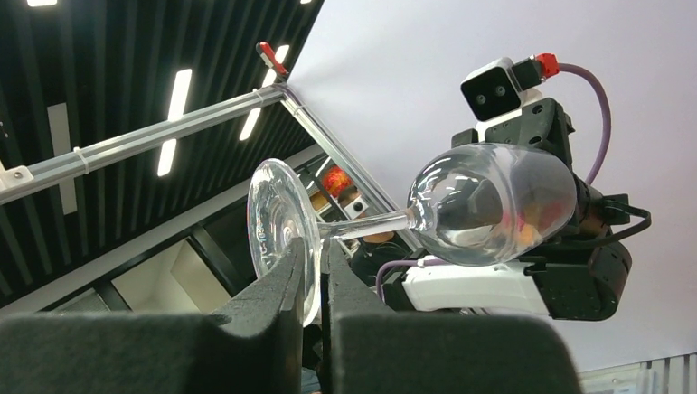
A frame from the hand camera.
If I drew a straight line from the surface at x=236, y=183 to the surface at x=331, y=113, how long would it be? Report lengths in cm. It's about 392.4cm.
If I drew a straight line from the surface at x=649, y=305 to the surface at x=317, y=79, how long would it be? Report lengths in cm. It's about 77.8cm.
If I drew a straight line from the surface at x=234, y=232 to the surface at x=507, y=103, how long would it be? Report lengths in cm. It's about 441.1cm.
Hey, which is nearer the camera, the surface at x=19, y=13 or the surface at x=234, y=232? The surface at x=19, y=13, I think.
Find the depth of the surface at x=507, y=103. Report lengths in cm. About 33.0cm.
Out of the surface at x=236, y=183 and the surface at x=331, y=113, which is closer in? That would be the surface at x=331, y=113.
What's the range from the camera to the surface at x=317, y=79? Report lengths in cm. Estimated at 90.1cm.
